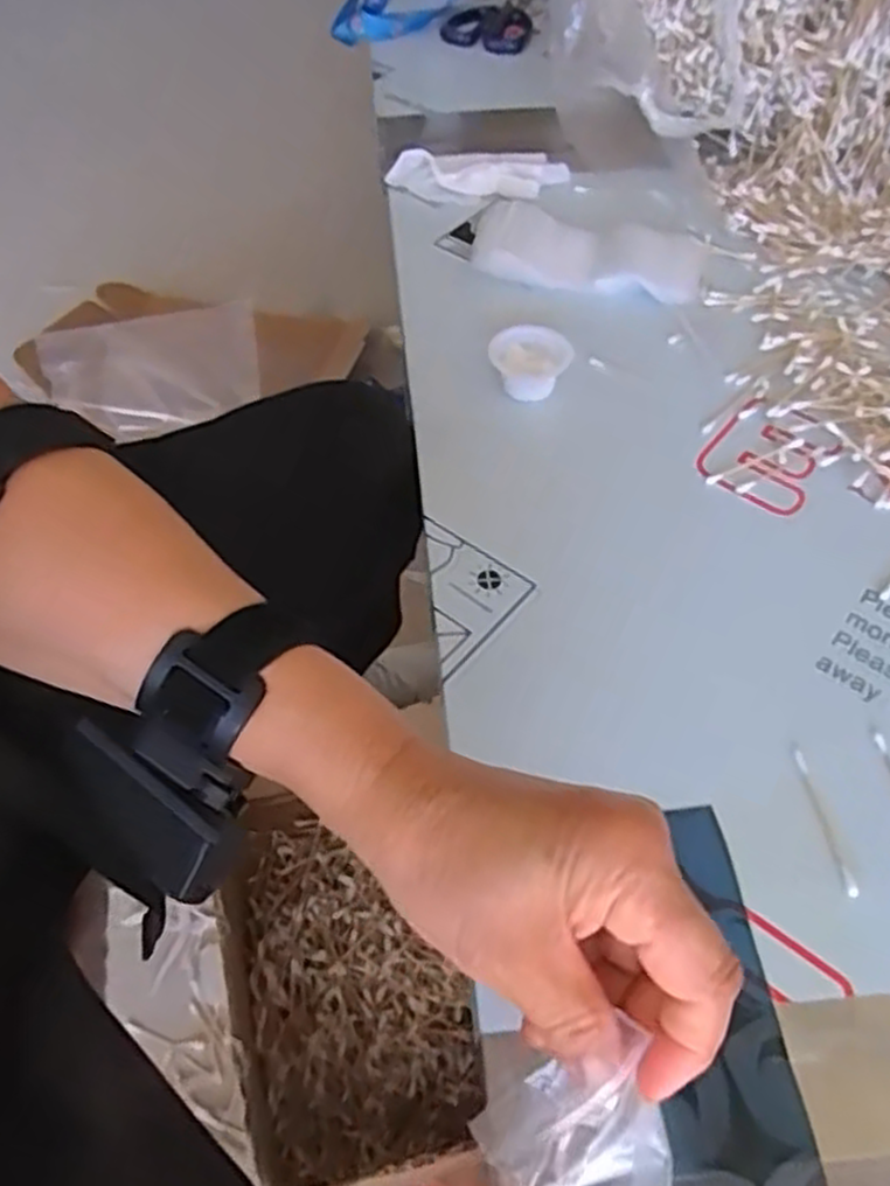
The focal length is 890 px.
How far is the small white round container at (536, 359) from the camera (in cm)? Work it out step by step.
Endpoints: (487, 354), (574, 354)
Actual span ≈ 6.0 cm
Apparent span = 574 - 487 = 87 px
Distance = focal length × actual span / apparent span = 890 × 6.0 / 87 = 61.4 cm
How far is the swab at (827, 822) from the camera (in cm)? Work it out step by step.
Endpoints: (794, 745), (855, 898)
Actual span ≈ 7.9 cm
Apparent span = √((855 - 794)² + (898 - 745)²) = 165 px
Distance = focal length × actual span / apparent span = 890 × 7.9 / 165 = 42.6 cm
